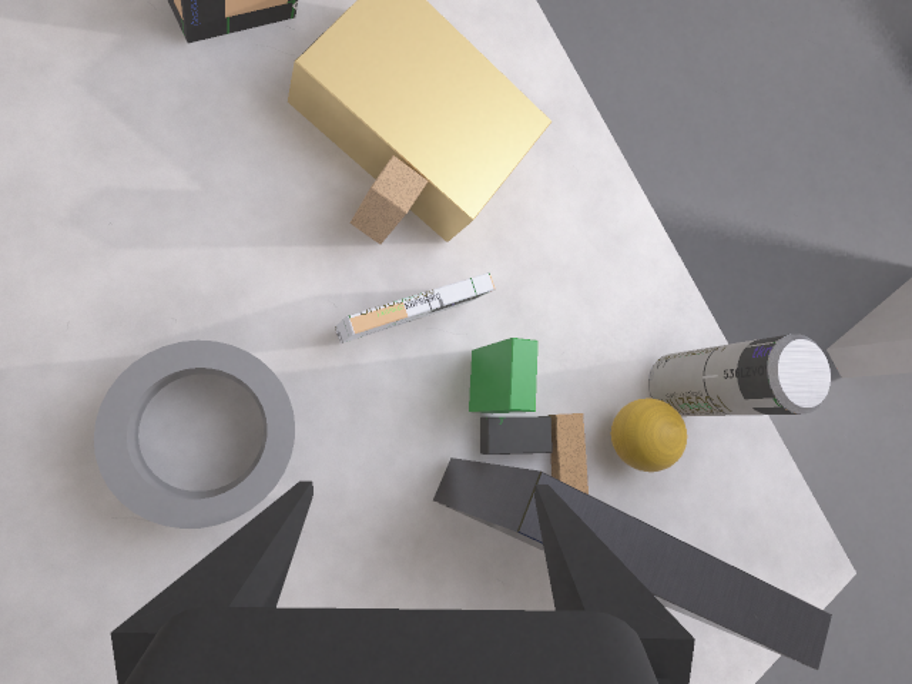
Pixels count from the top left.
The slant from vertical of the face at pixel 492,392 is 0 deg.
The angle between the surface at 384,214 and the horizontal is 90 deg.
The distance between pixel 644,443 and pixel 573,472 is 0.058 m.
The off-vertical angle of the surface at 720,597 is 90 deg.
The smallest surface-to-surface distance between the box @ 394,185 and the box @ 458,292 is 0.048 m.
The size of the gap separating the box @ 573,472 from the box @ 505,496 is 0.004 m.
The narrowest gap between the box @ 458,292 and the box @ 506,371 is 0.035 m.
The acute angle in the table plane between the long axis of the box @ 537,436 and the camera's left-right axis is 1 deg.
